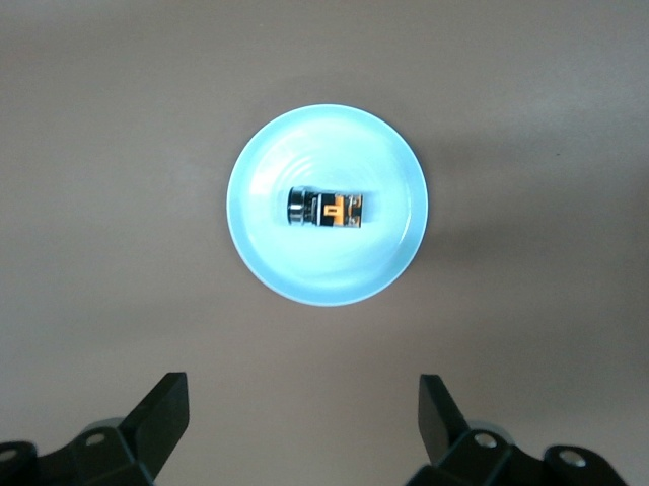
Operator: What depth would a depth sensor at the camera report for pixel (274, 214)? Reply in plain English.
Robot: From the viewpoint of this photo, pixel (274, 214) is 37.7 cm away.
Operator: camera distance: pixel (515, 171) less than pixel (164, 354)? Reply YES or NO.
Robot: YES
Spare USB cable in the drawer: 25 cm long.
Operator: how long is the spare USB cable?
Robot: The spare USB cable is 25 cm long.
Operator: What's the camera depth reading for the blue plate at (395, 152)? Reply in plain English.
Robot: From where the picture was taken, the blue plate at (395, 152) is about 35.5 cm away.
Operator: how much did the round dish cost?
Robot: I can't tell its price from a photo.
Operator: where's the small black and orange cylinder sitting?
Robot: It's lying on its side on the light blue plate.
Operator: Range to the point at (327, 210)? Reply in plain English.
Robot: The depth at the point at (327, 210) is 34.4 cm.
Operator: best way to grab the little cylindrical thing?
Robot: Grip gently across its narrow width.
